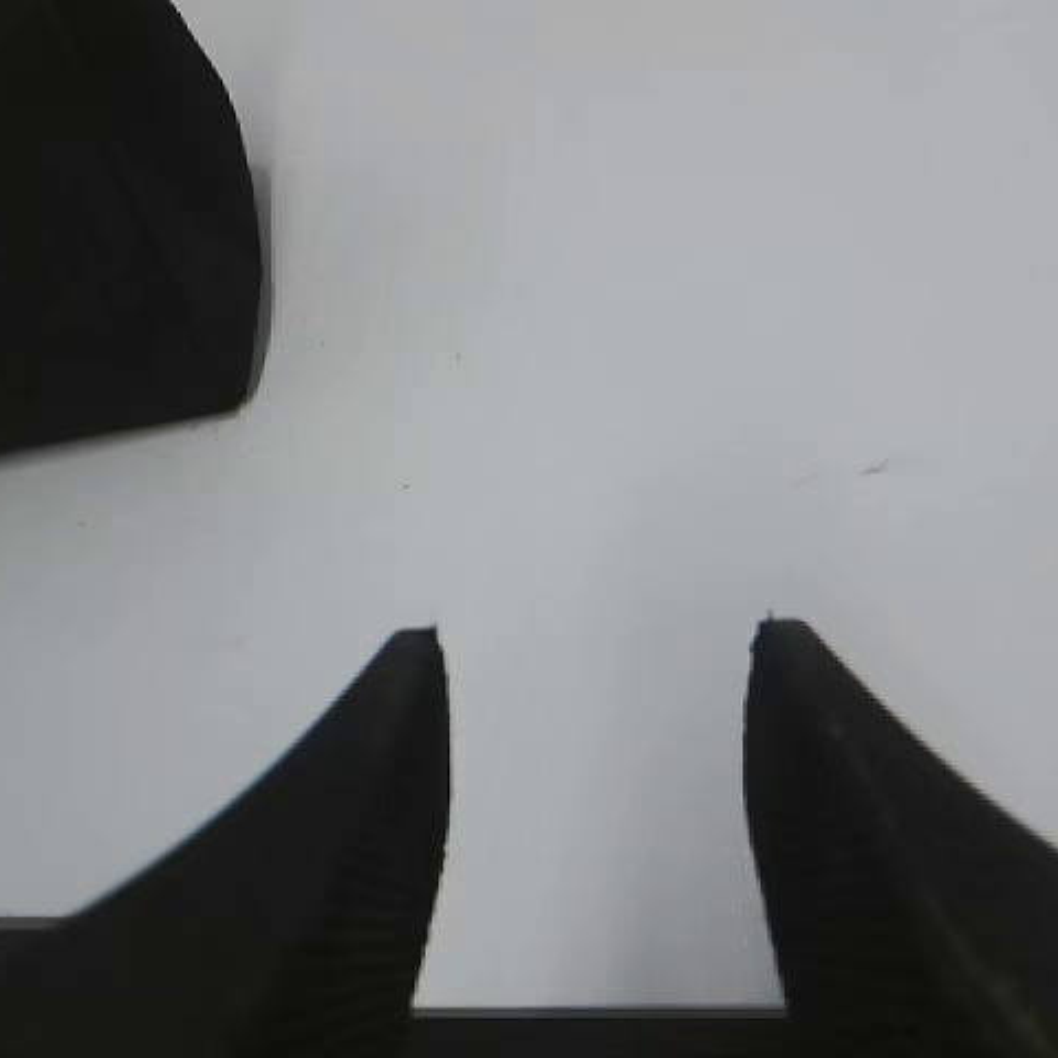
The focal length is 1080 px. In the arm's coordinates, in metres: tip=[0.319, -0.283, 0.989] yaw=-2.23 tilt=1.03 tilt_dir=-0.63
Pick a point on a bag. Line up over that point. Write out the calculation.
Bag: at (80, 221)
Where the gripper would land: (636, 1023)
Offset right in the image ≈ -0.174 m
Offset up in the image ≈ 0.233 m
Image right, in the arm's axes = (cos(yaw), sin(yaw)) = (cos(-2.23), sin(-2.23)) = (-0.612, -0.790)
Image up, in the arm's axes = (-sin(yaw), cos(yaw)) = (0.790, -0.612)
Move = offset right × image right + offset up × image up = -0.174 × (-0.612, -0.790) + 0.233 × (0.790, -0.612) = (0.291, -0.005) m
New position = tip + move = (0.319, -0.283) + (0.291, -0.005) = (0.610, -0.288) m
Length of the move = √(0.291² + (-0.005)²) = 0.291 m
Lined up before the move (within 0.02 m)? 0.291 ≥ 0.02, so no
